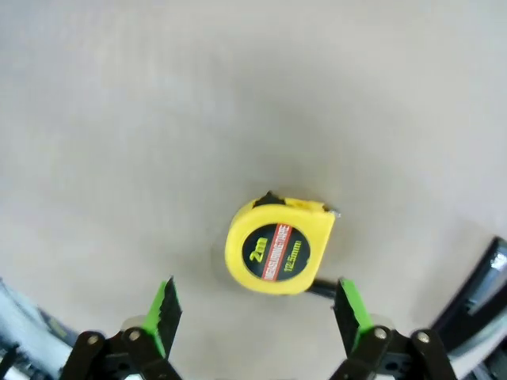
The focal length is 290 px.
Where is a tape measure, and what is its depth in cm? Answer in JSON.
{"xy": [277, 248], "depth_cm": 15.8}
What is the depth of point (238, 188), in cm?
16.9
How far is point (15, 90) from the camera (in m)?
0.147
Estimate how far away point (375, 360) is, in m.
0.079
